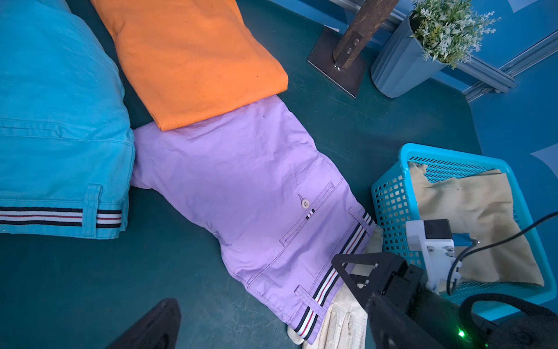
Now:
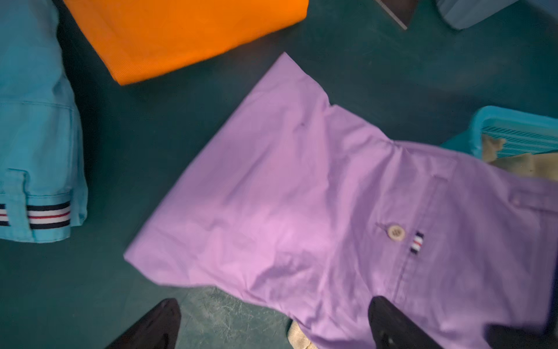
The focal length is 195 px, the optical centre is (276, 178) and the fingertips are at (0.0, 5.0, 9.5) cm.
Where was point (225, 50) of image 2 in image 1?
[233, 109]
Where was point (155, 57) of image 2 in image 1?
[186, 114]
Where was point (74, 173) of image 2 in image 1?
[128, 189]
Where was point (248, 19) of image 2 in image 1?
[249, 90]
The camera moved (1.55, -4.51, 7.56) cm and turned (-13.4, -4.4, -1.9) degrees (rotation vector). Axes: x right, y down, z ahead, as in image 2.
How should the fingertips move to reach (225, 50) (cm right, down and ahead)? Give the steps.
Match in image 1: (233, 109)
Lens distortion: small
Corrected for the turn = (233, 109) rotated by (13.4, 4.4, 1.9) degrees = (248, 52)
Disparity in x = 248 - 225 = 23 px
Pixels from centre = 248 - 276 = -28 px
Depth = (focal length * move right - pixels from centre * move ahead) / disparity = (195 * 1.55 - (-28) * 7.56) / 23 = (302.25 - (-211.68)) / 23 = 513.93 / 23 = 22.3 cm
Right of the camera ≈ -5.8 cm
Down from the camera ≈ -13.7 cm
From the fingertips = (right, down, depth) - fingertips = (-5.8, -13.7, 22.3) - (0.0, 5.0, 9.5) = (-5.8, -18.7, 12.8) cm
Between the fingers? no
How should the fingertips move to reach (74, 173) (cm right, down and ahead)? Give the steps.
Match in image 1: (128, 189)
Lens distortion: small
Corrected for the turn = (128, 189) rotated by (13.4, 4.4, 1.9) degrees = (149, 139)
Disparity in x = 149 - 74 = 75 px
Pixels from centre = 149 - 276 = -127 px
Depth = (focal length * move right - pixels from centre * move ahead) / disparity = (195 * 1.55 - (-127) * 7.56) / 75 = (302.25 - (-960.12)) / 75 = 1262.37 / 75 = 16.8 cm
Right of the camera = (x - centre x) * depth / focal length = (74 - 276) * 16.8 / 195 = -17.4 cm
Down from the camera = (y - centre y) * depth / focal length = (173 - 178) * 16.8 / 195 = -0.4 cm
From the fingertips = (right, down, depth) - fingertips = (-17.4, -0.4, 16.8) - (0.0, 5.0, 9.5) = (-17.4, -5.4, 7.3) cm
Between the fingers? no
